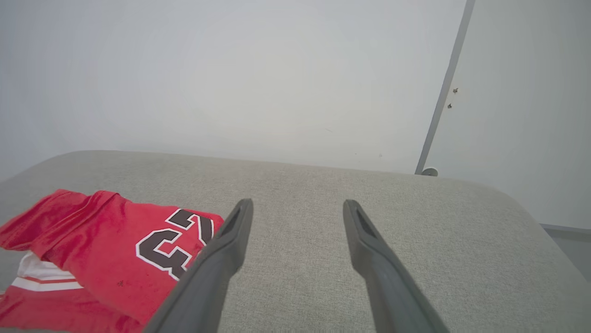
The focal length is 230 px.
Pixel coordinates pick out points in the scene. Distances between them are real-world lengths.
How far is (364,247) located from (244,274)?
0.705 feet

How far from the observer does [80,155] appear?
1.843ft

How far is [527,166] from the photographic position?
0.60m

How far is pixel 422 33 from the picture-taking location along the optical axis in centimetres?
45.2

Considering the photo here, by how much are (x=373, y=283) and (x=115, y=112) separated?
89.8 centimetres

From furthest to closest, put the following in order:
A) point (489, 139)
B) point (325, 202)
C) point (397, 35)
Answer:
point (489, 139)
point (397, 35)
point (325, 202)

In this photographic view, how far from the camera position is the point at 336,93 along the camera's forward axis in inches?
21.59

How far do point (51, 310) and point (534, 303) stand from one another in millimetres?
498

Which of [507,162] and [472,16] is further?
[507,162]

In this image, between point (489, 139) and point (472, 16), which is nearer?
point (472, 16)

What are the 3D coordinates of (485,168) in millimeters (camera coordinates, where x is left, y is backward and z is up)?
(-543, -633, -6)

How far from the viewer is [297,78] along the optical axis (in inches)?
21.57

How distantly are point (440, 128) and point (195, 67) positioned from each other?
2.169 ft

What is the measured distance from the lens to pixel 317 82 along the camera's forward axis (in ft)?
1.78

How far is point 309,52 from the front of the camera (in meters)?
0.51

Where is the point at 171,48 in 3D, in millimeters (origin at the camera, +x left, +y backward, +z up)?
(309, -565, 294)

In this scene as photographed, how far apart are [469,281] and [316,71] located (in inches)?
18.54

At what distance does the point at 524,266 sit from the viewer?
26.0cm

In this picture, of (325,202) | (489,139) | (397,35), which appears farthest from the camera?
(489,139)

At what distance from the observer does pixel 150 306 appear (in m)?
0.20

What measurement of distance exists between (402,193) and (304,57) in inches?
14.15

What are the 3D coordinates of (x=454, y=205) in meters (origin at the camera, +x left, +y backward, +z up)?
(-0.256, -0.360, -0.062)
